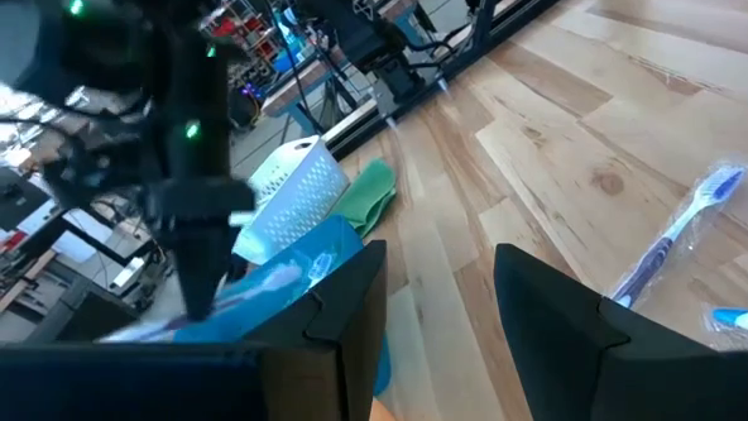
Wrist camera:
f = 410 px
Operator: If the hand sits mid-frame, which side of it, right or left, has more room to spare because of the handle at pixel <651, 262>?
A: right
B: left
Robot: B
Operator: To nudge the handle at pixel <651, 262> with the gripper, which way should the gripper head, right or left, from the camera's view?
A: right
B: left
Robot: A
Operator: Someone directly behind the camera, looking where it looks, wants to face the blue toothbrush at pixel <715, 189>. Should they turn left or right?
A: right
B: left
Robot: A
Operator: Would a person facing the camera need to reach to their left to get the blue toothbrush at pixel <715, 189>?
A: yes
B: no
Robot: A
